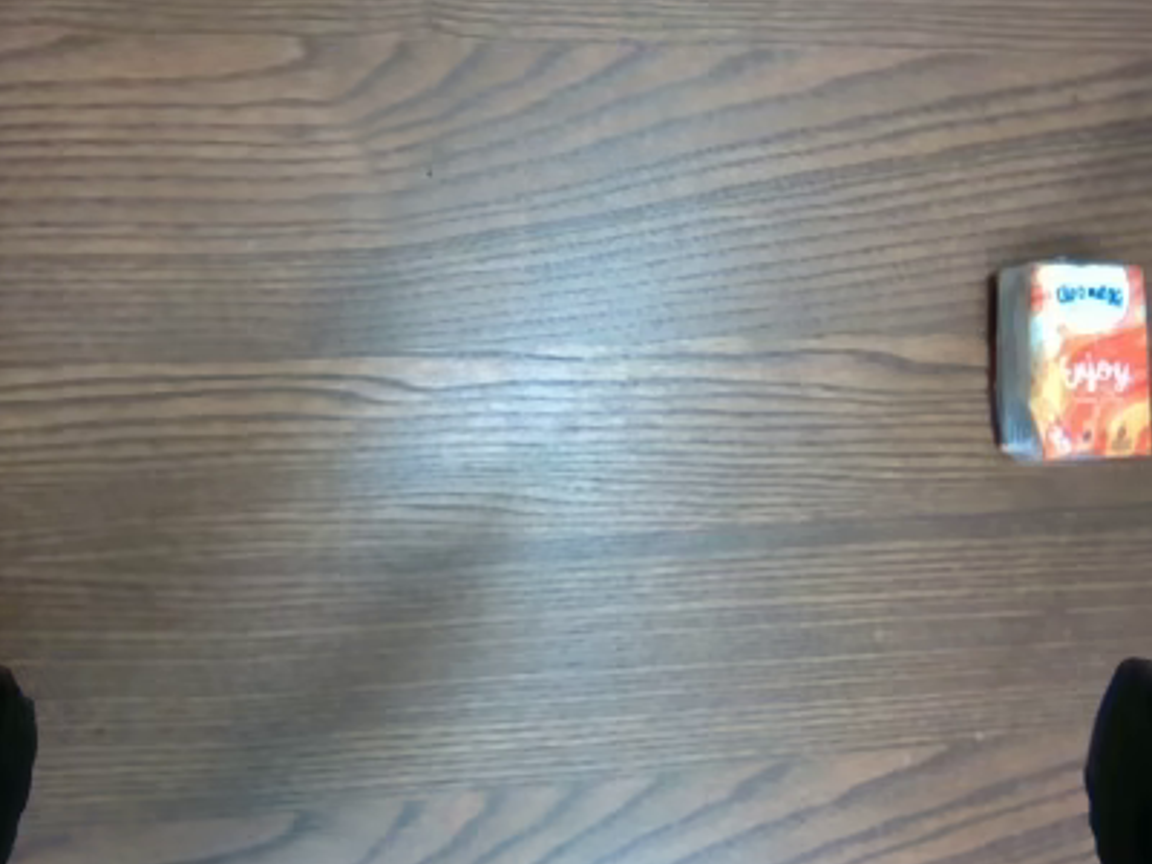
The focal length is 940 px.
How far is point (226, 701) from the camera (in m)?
0.332
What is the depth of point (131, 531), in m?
0.331
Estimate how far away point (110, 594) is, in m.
0.328
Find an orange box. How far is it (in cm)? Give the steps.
Location: (1072, 303)
Edge pixels: (1072, 263), (1072, 459)
Span in pixels = 459 − 263 = 196 px
True span ≈ 7.6 cm
Distance from the camera = focal length × true span ÷ span in pixels = 940 × 7.6 ÷ 196 = 36.4 cm
